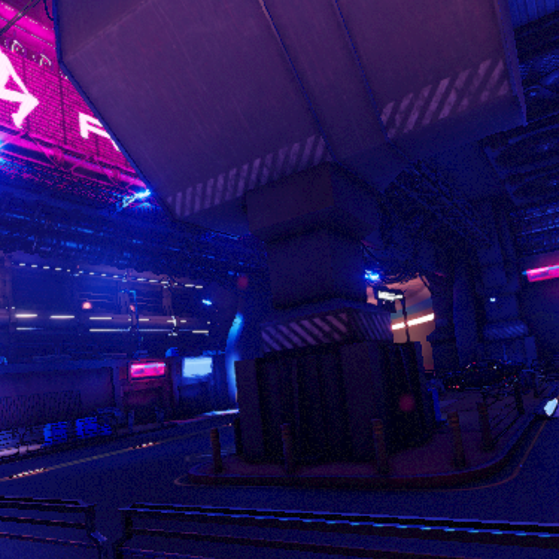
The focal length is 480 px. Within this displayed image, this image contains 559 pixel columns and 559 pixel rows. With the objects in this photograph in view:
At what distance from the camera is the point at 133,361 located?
114ft

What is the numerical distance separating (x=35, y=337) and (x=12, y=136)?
46.1 feet

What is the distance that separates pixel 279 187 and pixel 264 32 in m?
3.62

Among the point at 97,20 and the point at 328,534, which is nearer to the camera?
the point at 328,534

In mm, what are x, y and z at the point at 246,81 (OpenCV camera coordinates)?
(-720, -4621, 12049)

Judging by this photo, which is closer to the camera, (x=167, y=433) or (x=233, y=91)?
(x=233, y=91)

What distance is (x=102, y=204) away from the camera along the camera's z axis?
2786 centimetres

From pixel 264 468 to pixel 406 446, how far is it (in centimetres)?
359

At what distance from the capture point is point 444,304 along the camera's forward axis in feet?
126

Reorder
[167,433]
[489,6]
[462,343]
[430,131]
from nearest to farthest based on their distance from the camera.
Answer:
[489,6], [430,131], [167,433], [462,343]

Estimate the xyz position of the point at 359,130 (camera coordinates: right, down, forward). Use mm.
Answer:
(1974, -3496, 11795)

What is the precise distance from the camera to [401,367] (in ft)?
40.1

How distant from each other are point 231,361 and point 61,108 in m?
24.3

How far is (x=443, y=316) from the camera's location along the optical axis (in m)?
38.4

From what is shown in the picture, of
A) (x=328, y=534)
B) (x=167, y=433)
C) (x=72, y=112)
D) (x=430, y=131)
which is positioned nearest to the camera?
(x=328, y=534)

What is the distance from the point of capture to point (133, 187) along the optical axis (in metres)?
43.5

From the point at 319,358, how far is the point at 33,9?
147 feet

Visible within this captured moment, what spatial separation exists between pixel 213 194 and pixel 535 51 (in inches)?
454

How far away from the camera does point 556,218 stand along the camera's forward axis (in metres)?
33.7

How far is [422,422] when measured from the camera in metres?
13.1

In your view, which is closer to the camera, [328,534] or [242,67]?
[328,534]

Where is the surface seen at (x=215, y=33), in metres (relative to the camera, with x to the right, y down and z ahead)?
(-1.39, -5.46, 11.64)

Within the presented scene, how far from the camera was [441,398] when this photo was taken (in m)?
23.3
